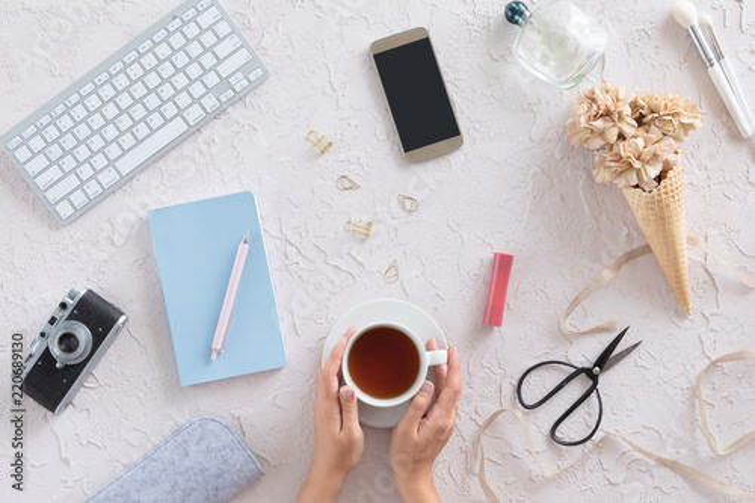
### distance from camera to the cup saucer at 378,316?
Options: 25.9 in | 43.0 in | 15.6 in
43.0 in

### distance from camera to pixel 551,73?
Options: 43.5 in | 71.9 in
43.5 in

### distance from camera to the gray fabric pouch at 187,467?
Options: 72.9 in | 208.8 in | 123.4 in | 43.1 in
43.1 in

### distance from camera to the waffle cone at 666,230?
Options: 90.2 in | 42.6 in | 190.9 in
42.6 in

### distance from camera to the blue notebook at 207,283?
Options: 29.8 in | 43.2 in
43.2 in

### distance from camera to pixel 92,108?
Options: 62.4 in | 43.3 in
43.3 in

